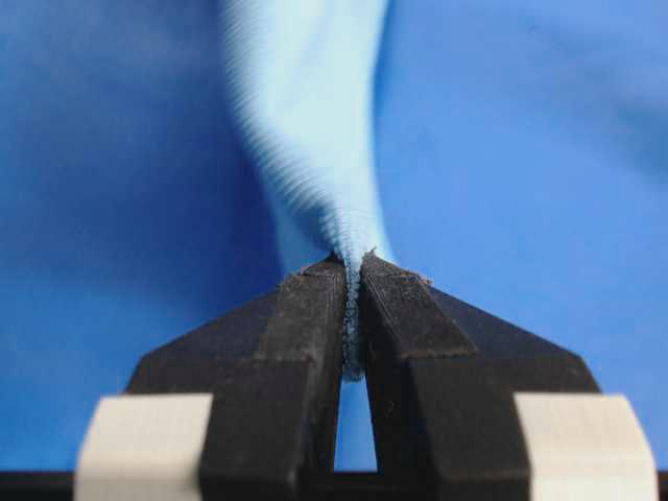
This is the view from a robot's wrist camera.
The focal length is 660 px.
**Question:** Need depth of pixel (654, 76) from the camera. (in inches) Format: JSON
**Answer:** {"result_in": 15.0}

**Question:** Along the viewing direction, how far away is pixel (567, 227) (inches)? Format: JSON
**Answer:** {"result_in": 13.7}

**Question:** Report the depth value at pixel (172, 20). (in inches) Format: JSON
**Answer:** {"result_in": 12.4}

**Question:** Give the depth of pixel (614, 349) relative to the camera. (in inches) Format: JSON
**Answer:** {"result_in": 13.3}

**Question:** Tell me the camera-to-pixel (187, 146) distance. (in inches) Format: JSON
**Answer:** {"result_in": 12.1}

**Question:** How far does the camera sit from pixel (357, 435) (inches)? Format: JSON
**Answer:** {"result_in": 12.1}

